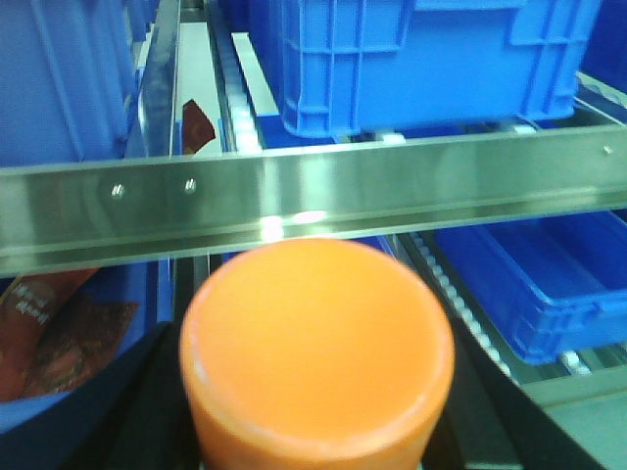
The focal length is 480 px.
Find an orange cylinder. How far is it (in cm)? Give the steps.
Location: (313, 352)
Endpoints: (180, 353), (454, 353)
Size in pixels = 454 − 180 = 274 px
Physical size ≈ 4.6 cm
Depth = focal length × physical size / size in pixels = 480 × 4.6 / 274 = 8.1 cm
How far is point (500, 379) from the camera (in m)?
0.087
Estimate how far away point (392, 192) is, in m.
0.453
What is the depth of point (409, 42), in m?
0.463
